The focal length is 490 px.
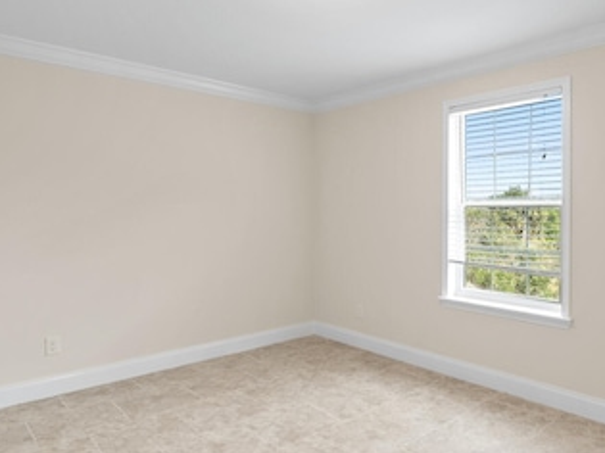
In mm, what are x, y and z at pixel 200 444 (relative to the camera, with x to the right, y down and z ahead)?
(-580, 1298, 2893)

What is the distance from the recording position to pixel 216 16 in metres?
3.25

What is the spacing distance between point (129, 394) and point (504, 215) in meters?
3.13

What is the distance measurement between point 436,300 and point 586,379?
1397mm

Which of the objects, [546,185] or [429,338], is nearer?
[546,185]

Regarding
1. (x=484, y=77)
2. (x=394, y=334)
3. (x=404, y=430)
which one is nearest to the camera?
(x=404, y=430)

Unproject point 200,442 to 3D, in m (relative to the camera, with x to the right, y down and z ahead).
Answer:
(-0.58, 1.30, 2.92)

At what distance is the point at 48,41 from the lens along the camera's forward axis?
388 centimetres

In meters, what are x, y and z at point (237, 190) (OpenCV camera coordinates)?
(-0.56, -0.29, 4.91)

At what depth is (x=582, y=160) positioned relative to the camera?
9.74 feet

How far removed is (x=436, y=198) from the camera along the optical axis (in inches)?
159

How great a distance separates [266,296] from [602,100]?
3.45 meters

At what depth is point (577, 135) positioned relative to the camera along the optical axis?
3.01 m

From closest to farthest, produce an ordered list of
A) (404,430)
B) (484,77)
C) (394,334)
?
(404,430), (484,77), (394,334)

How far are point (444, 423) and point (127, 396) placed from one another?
2.34 m

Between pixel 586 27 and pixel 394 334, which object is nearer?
pixel 586 27

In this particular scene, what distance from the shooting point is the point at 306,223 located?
5.39 meters

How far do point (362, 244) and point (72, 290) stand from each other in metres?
2.43

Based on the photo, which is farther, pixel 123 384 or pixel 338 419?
pixel 123 384

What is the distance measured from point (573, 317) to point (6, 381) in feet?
12.9

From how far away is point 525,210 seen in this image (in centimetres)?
342

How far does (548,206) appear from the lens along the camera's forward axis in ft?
10.6

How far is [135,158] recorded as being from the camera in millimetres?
4358
